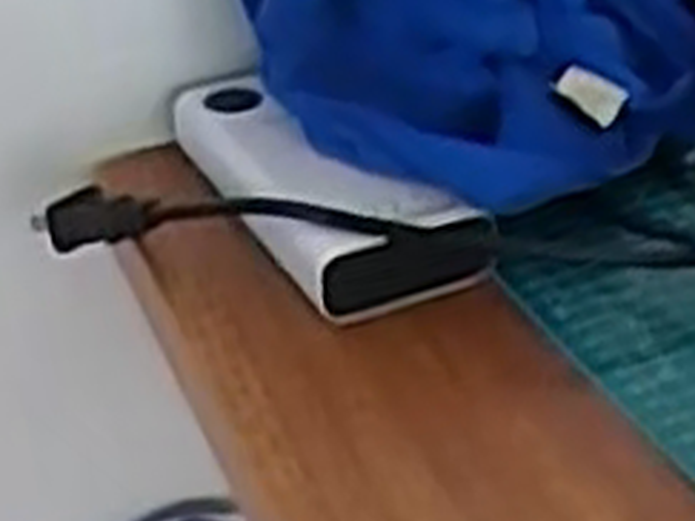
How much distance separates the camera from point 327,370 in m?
0.583

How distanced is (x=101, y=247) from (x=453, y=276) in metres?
0.140

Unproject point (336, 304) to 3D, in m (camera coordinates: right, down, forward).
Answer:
(-0.003, 0.015, 0.597)

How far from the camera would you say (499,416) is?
1.805 feet

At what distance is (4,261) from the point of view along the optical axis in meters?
0.696

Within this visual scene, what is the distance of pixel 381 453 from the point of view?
1.774 feet

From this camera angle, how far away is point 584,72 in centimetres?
65.0

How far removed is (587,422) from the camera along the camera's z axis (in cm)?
54.4

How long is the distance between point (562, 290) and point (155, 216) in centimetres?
15.2

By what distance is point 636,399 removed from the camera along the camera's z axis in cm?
55.6

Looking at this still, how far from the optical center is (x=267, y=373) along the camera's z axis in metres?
0.587

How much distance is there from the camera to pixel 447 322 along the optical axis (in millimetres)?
595

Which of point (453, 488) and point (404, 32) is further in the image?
point (404, 32)

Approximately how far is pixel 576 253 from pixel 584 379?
0.175 feet

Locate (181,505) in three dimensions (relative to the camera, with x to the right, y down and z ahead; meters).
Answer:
(-0.073, 0.109, 0.809)

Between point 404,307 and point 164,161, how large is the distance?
16.0cm

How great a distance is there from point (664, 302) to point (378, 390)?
0.102 metres

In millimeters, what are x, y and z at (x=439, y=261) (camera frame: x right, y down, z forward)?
(31, 0, 595)

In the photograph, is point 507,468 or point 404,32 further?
point 404,32

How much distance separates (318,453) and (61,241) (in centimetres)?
17.2
